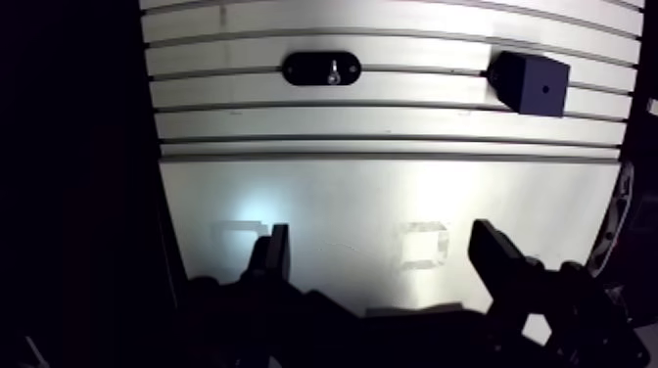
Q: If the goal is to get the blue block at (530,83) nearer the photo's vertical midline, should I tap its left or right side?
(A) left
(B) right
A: B
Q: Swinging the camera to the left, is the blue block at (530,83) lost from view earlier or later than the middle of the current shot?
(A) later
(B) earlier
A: B
